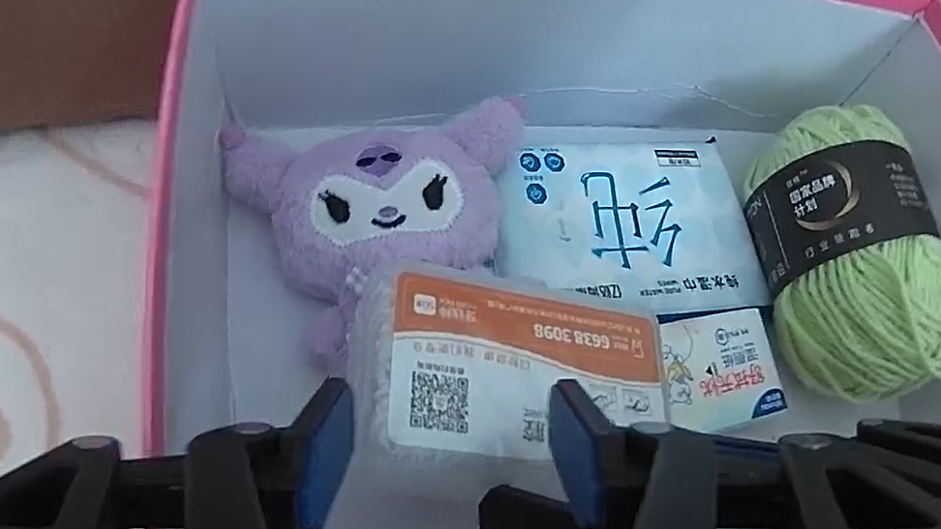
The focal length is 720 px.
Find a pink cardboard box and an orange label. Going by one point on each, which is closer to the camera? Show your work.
Pink cardboard box: pixel (311, 20), depth ≈ 22.7 cm
Orange label: pixel (585, 339), depth ≈ 17.8 cm
Comparison: 17.8 < 22.7
Closer to the camera: orange label
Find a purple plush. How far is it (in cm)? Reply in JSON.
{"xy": [353, 204], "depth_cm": 23.1}
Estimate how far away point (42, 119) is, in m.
0.249
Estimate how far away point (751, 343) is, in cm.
24.7
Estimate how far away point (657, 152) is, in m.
0.282
